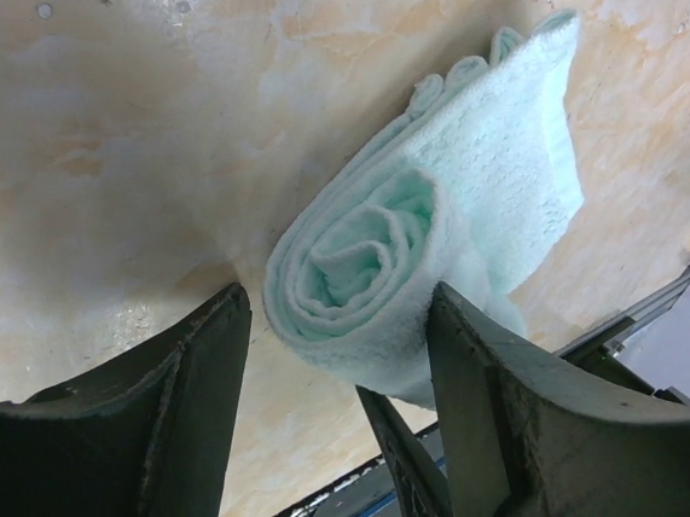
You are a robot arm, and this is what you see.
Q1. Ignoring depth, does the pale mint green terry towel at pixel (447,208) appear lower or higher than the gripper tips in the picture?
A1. Higher.

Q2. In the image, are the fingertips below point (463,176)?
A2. Yes.

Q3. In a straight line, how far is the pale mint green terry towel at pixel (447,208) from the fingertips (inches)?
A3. Approx. 1.6 inches.

